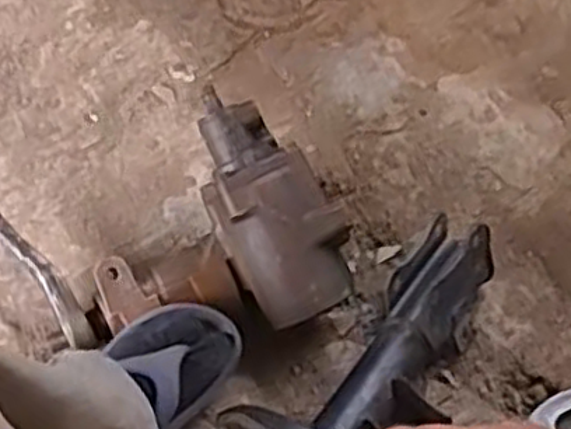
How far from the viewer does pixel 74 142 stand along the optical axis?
1014 mm

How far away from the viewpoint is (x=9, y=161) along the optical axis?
0.986 m

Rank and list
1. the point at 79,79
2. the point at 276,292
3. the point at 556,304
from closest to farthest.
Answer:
the point at 276,292 → the point at 556,304 → the point at 79,79

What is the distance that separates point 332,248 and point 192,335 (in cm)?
16.1

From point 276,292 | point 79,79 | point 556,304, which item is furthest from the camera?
point 79,79

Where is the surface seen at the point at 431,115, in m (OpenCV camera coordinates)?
(0.170, -0.115, 1.060)

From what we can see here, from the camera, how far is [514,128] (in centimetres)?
105.5

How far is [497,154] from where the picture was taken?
1.034 m

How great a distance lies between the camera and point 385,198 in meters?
1.007

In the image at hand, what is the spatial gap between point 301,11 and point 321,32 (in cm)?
4.3

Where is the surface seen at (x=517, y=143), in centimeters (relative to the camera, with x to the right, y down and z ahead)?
(26.4, -8.1, 104.5)

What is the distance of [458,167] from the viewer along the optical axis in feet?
3.364

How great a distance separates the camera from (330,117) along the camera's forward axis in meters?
1.054

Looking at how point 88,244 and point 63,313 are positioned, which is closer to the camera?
point 63,313

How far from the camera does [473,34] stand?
3.740ft

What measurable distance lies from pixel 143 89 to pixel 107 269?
28.2cm

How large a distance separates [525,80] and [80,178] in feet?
1.768

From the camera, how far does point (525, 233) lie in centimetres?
98.5

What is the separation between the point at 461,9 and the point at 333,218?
44.2 centimetres

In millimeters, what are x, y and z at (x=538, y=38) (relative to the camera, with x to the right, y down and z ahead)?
(316, -220, 1143)

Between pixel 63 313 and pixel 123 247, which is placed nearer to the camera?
pixel 63 313

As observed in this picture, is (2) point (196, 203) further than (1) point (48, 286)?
Yes

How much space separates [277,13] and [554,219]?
426 mm
